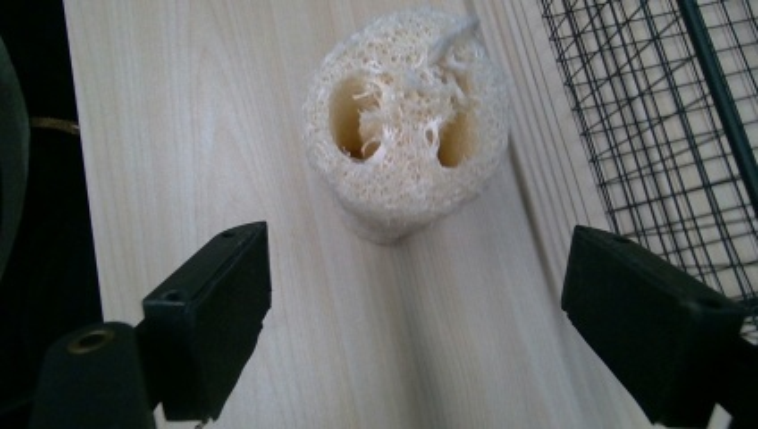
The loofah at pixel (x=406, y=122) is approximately 6 centimetres in width.
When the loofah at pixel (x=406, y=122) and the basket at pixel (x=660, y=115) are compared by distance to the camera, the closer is the loofah.
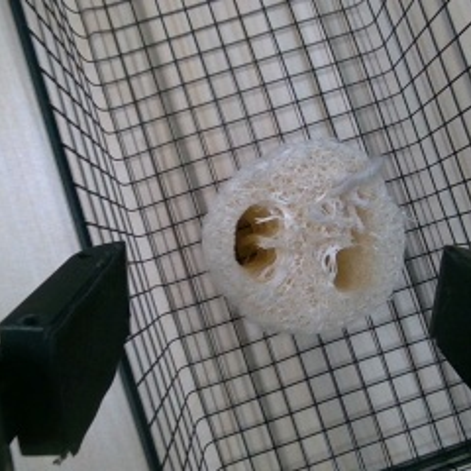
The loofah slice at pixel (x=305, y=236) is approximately 6 centimetres in width.
